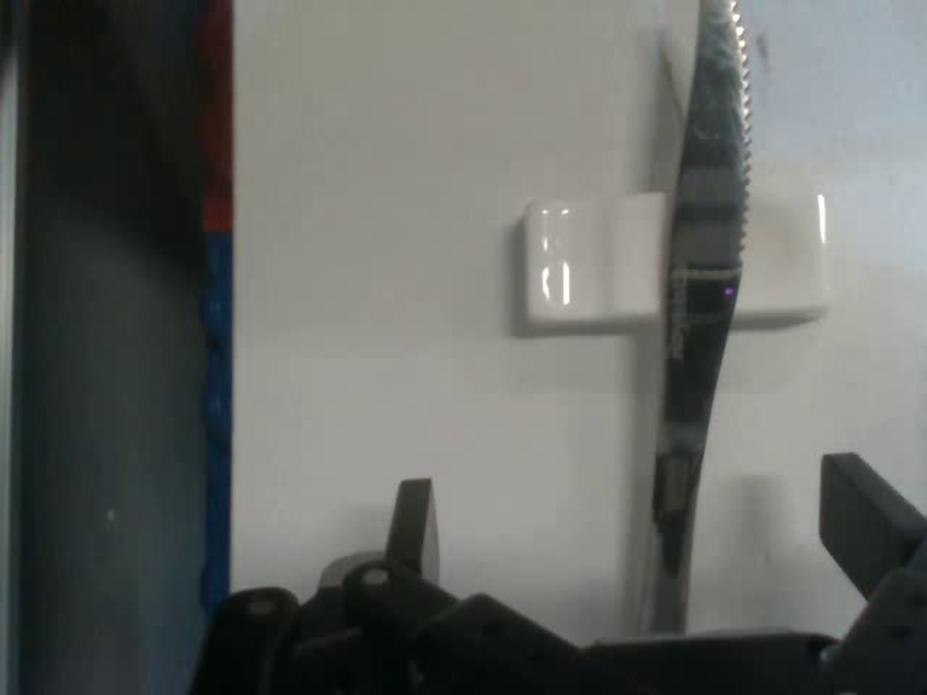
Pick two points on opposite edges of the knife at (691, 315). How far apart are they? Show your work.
Real size: about 1.6 cm
Edges: (665, 313), (731, 319)
Size in the image = sqrt((731 - 665)^2 + (319 - 313)^2) = 66 px
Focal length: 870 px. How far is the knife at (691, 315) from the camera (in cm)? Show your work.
Depth = focal length * real size / size in the image = 870 * 1.6 / 66 = 21.1 cm
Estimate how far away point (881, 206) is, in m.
0.221
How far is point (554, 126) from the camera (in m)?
0.237
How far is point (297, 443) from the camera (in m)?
0.242
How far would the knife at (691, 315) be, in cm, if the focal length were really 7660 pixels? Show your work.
Depth = focal length * real size / size in the image = 7660 * 1.6 / 66 = 185.7 cm
